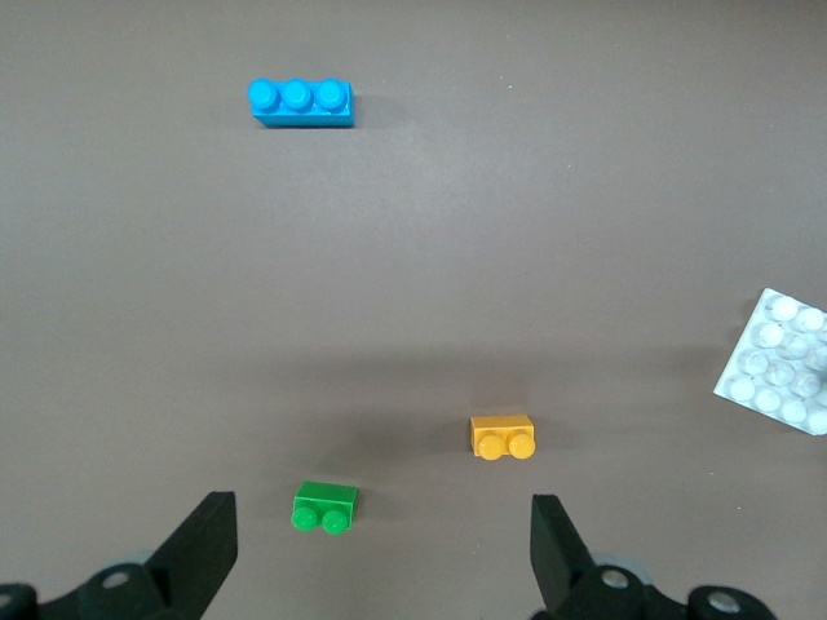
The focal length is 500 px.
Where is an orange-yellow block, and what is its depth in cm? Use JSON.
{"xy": [502, 434], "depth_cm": 51.8}
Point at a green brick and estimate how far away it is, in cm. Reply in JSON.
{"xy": [323, 504], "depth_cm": 52.8}
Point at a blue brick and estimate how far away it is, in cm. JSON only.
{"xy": [301, 102], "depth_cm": 46.8}
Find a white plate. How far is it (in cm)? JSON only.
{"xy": [775, 368], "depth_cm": 53.4}
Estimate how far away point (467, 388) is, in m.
0.550
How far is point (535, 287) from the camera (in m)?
0.535
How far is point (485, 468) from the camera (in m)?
0.562
